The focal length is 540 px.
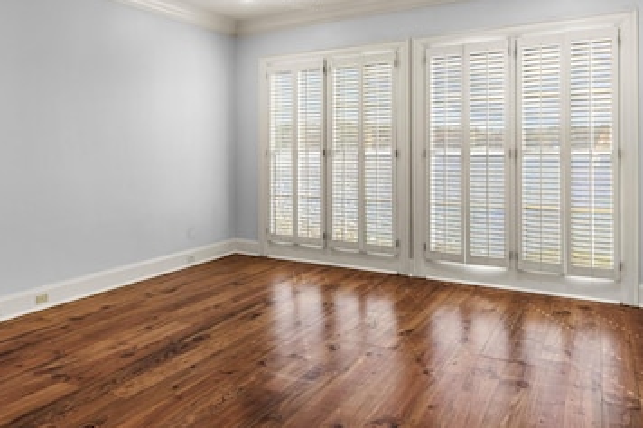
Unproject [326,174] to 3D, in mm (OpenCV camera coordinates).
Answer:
(27, -462, 6162)

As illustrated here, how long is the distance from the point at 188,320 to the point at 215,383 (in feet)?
3.80

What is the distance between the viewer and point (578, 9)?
4.93 meters

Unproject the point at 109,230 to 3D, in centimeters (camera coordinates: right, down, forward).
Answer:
(-202, 16, 496)

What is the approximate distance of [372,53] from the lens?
5754 millimetres

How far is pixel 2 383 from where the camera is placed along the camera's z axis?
2956 millimetres

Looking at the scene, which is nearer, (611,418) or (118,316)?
(611,418)

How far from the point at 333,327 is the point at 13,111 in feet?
9.80

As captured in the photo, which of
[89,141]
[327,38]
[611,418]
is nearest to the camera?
[611,418]

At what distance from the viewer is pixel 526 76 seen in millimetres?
5117

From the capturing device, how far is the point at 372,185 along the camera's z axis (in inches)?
233

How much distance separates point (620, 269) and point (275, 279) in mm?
2983

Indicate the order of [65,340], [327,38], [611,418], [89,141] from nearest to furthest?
1. [611,418]
2. [65,340]
3. [89,141]
4. [327,38]

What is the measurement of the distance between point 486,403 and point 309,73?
4099 millimetres

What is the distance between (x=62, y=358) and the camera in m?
3.35

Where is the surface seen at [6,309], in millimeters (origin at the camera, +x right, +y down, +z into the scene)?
(-2448, 750, 4002)

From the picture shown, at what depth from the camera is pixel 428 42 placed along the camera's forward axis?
5489 mm

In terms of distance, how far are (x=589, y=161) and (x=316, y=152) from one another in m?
2.61

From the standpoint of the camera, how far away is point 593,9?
4.88 m

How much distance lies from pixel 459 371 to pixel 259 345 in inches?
49.0

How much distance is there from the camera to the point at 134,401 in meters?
2.85

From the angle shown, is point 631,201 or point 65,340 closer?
point 65,340

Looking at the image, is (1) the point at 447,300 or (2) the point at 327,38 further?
(2) the point at 327,38
